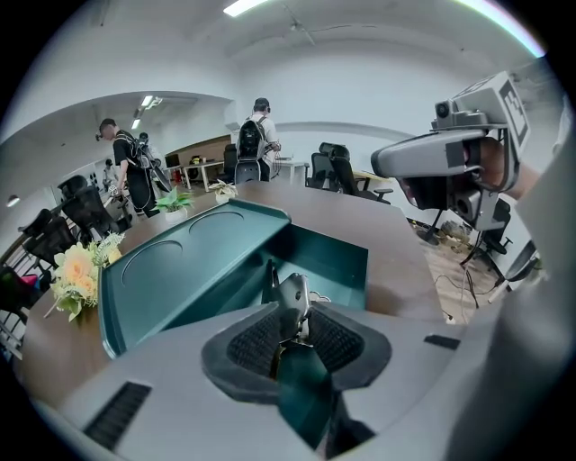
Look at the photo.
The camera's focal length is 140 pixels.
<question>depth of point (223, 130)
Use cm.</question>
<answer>260.1 cm</answer>
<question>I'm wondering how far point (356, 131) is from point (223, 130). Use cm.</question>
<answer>291.5 cm</answer>
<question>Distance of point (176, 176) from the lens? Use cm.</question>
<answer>422.1 cm</answer>
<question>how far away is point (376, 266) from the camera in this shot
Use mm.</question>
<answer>219 mm</answer>
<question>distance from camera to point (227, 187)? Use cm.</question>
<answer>39.0 cm</answer>
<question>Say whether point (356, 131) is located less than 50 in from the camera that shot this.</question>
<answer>nope</answer>
